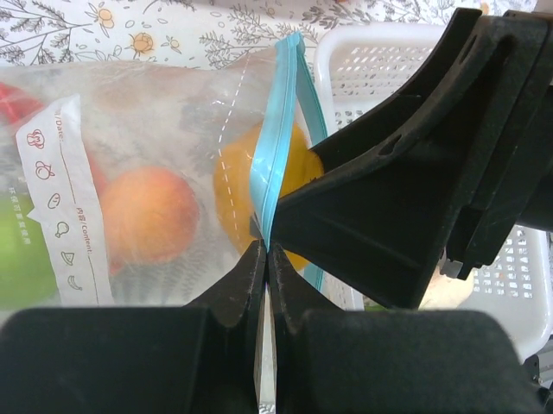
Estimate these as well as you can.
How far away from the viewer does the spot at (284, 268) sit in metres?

0.109 metres

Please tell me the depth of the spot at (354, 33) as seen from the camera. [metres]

0.282 metres

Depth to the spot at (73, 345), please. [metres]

0.032 metres

